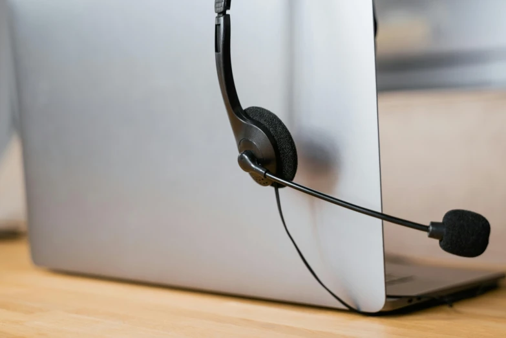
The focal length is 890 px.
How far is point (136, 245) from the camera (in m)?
0.662
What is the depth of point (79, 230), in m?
0.701
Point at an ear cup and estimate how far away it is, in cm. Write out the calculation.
Location: (279, 139)
Edges: (259, 107), (295, 176)
Apparent size = √((295 - 259)² + (176 - 107)²) = 78 px
Actual size ≈ 4.8 cm
Depth = focal length · actual size / apparent size = 890 · 4.8 / 78 = 54.8 cm
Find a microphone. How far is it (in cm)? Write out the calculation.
Location: (446, 232)
Edges: (239, 166), (487, 241)
Apparent size = √((487 - 239)² + (241 - 166)²) = 259 px
Actual size ≈ 14.6 cm
Depth = focal length · actual size / apparent size = 890 · 14.6 / 259 = 50.2 cm
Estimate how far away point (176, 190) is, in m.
0.631
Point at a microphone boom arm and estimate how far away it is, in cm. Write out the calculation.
Location: (262, 171)
Edges: (238, 160), (429, 232)
Apparent size = √((429 - 238)² + (232 - 160)²) = 204 px
Actual size ≈ 12.5 cm
Depth = focal length · actual size / apparent size = 890 · 12.5 / 204 = 54.5 cm
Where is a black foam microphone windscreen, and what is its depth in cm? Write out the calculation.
Location: (464, 233)
Edges: (442, 224), (488, 242)
Apparent size = √((488 - 442)² + (242 - 224)²) = 49 px
Actual size ≈ 2.7 cm
Depth = focal length · actual size / apparent size = 890 · 2.7 / 49 = 49.0 cm
